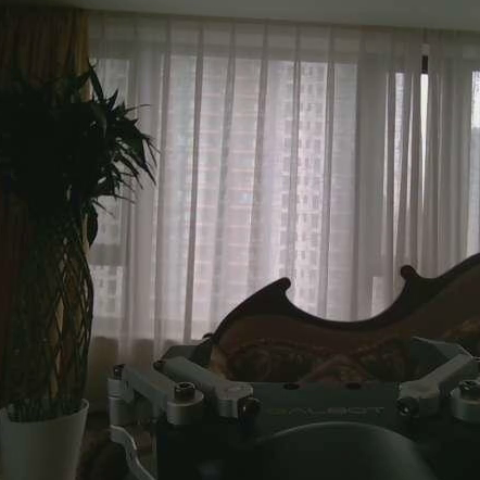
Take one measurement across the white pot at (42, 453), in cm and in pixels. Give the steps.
Real size ≈ 27.3 cm
Opposite edges: (1, 457), (79, 450)
Size in the image = √((79 − 1)² + (457 − 450)²) = 78 px
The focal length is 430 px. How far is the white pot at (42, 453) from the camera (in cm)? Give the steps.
Distance from the camera = focal length × real size / size in the image = 430 × 27.3 / 78 = 150.5 cm
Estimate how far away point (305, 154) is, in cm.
245.5
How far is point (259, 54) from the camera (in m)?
2.45
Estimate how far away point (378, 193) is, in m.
2.47
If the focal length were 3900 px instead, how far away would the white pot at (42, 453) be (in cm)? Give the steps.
Distance from the camera = focal length × real size / size in the image = 3900 × 27.3 / 78 = 1365.0 cm
